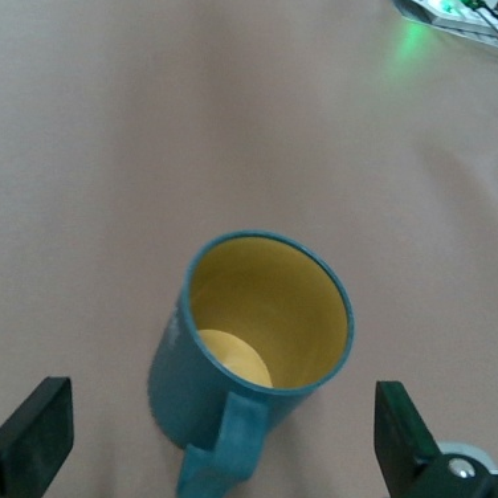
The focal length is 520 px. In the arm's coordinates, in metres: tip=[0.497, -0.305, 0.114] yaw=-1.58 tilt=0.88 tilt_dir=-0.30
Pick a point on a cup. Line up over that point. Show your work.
Cup: at (257, 335)
Where the gripper would land: (154, 485)
Error right in the picture ≈ 0.048 m
Error up in the picture ≈ 0.079 m
Picture right, in the arm's axes = (cos(yaw), sin(yaw)) = (cos(-1.58), sin(-1.58)) = (-0.009, -1.000)
Picture up, in the arm's axes = (-sin(yaw), cos(yaw)) = (1.000, -0.009)
Move = error right × picture right + error up × picture up = 0.048 × (-0.009, -1.000) + 0.079 × (1.000, -0.009) = (0.079, -0.049) m
Target = tip + move = (0.497, -0.305) + (0.079, -0.049) = (0.576, -0.354) m
Length of the move = √(0.079² + (-0.049)²) = 0.093 m
Already lined up (within 0.02 m)? 0.093 ≥ 0.02, so no
